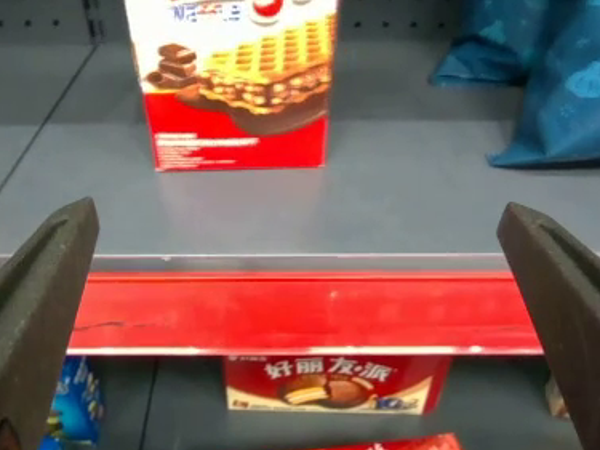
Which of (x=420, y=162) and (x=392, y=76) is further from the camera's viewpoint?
(x=392, y=76)

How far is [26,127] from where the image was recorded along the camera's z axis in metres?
0.35

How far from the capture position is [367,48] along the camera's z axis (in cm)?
49.2

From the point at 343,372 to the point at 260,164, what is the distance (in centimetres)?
38.2

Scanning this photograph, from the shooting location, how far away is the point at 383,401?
0.66m

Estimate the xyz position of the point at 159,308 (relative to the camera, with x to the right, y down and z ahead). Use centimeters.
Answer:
(-6.9, 4.1, 25.2)

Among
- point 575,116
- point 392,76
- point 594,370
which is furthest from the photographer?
point 392,76

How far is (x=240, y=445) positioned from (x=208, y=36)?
1.673ft

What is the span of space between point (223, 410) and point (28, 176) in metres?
0.45

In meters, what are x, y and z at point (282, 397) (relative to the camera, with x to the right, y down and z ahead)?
(-0.023, 0.219, 0.658)

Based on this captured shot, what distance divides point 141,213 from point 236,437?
0.44 meters

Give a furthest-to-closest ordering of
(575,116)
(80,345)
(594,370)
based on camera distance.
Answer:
(575,116) → (80,345) → (594,370)

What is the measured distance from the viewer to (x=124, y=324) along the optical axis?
25.3 centimetres

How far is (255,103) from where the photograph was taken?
303mm

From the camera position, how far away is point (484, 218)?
290 mm

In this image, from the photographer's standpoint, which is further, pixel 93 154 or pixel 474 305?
pixel 93 154

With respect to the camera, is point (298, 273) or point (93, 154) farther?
point (93, 154)

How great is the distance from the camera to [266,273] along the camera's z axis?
258 mm

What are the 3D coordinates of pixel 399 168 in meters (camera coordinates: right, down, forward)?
(0.061, -0.035, 0.329)

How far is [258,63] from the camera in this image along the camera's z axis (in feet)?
0.94

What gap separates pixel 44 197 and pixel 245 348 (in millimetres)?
144

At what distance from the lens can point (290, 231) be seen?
10.93 inches

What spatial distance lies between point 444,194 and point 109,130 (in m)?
0.22
